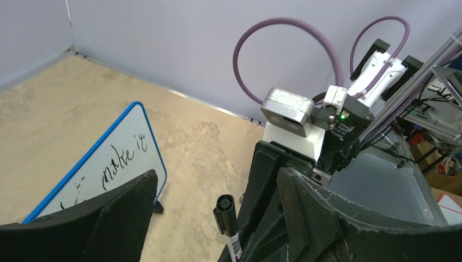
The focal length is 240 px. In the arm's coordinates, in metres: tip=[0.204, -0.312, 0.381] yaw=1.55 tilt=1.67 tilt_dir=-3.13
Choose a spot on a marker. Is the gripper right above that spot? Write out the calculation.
Marker: pixel (225, 209)
Going straight down, the gripper lands: below the image
Gap right in the image ≈ 0.005 m
Gap up in the image ≈ -0.020 m, ignoring height (the point only appears above the landing spot because of the viewpoint)
Image right, in the arm's axes = (cos(yaw), sin(yaw)) = (cos(1.55), sin(1.55)) = (0.021, 1.000)
Image up, in the arm's axes = (-sin(yaw), cos(yaw)) = (-1.000, 0.021)
Move = gap right × image right + gap up × image up = 0.005 × (0.021, 1.000) + (-0.020) × (-1.000, 0.021) = (0.020, 0.005) m
Target = tip + move = (0.204, -0.312) + (0.020, 0.005) = (0.224, -0.307) m
Length of the move = √(0.020² + 0.005²) = 0.021 m
Lined up (within 0.02 m)? 0.021 ≥ 0.02, so no
